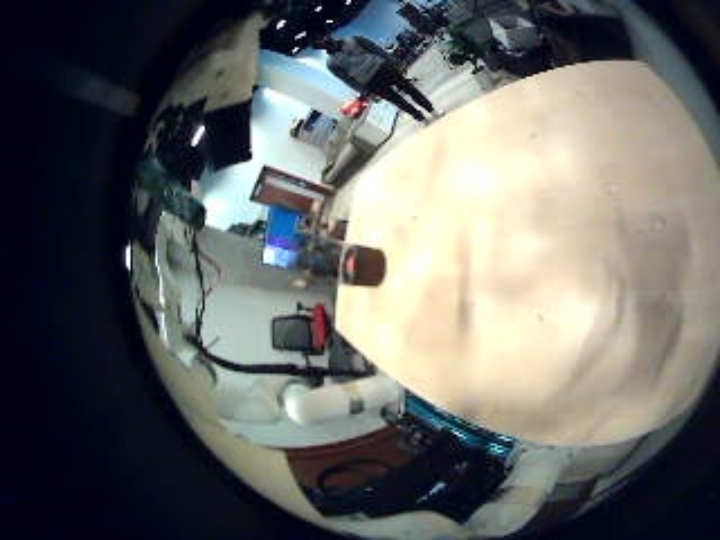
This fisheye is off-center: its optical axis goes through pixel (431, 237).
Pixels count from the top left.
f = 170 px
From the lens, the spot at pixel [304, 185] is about 330.6 centimetres away.
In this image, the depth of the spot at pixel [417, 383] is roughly 30.1 centimetres.
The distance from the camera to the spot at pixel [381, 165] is 66.3 centimetres.
